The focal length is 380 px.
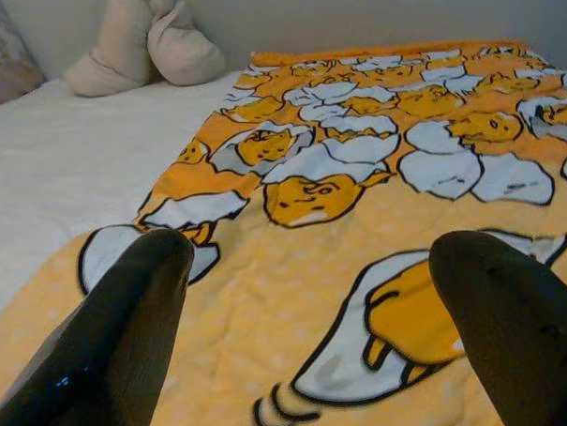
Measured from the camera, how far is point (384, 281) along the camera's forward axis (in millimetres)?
333

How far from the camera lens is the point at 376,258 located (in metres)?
0.362

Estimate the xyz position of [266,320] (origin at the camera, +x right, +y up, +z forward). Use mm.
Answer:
(-14, -88, 312)

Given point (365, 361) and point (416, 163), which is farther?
point (416, 163)

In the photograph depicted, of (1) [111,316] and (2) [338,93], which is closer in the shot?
(1) [111,316]

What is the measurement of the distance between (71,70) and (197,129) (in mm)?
600

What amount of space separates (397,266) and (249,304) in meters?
0.138

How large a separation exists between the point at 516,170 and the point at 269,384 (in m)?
0.399

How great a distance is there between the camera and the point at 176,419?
25.0 centimetres

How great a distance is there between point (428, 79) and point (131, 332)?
2.965ft

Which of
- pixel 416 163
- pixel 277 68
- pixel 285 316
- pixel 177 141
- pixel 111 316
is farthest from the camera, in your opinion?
pixel 277 68

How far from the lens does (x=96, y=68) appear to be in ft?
3.523

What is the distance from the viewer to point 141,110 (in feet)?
2.980

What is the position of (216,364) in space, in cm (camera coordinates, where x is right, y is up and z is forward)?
(-4.9, -11.2, 28.2)

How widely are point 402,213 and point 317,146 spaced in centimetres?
21.5

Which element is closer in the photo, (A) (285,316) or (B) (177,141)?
(A) (285,316)

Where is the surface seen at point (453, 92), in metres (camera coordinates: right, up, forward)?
(0.336, 0.238, 0.754)

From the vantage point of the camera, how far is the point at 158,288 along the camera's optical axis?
7.8 centimetres

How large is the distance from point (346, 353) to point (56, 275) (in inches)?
10.00

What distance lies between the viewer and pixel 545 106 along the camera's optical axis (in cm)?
62.9

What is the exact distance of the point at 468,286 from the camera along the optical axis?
86 mm

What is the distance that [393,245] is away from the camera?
37.6cm

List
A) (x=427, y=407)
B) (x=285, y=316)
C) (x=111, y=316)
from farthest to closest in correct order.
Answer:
(x=285, y=316) → (x=427, y=407) → (x=111, y=316)
